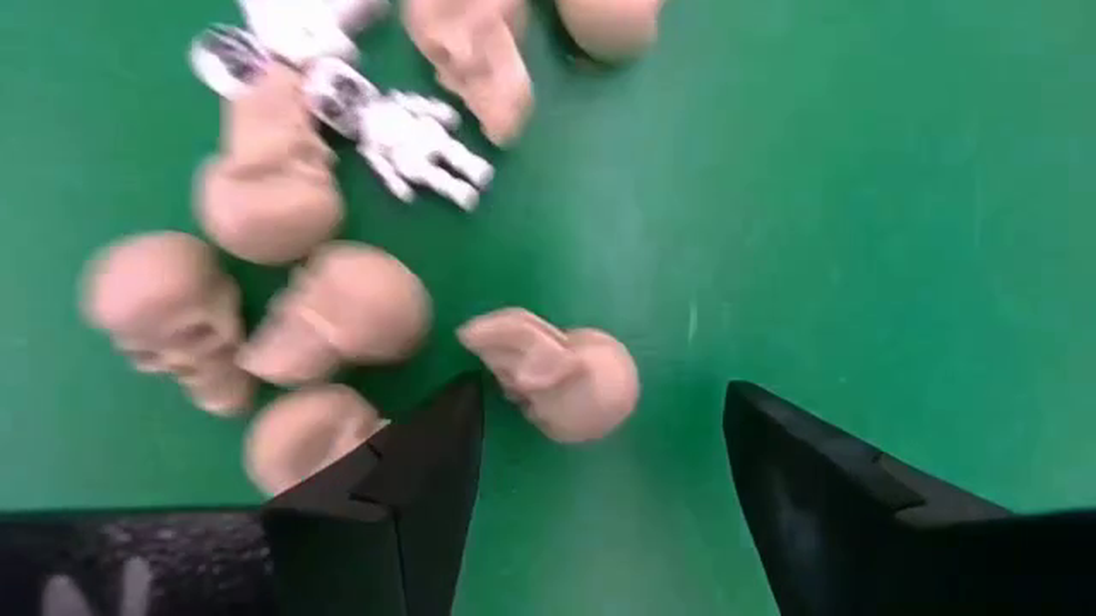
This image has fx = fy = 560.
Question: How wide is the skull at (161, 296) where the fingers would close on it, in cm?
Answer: 2.0

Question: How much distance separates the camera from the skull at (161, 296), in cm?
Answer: 8.5

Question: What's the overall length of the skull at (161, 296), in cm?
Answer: 3.2

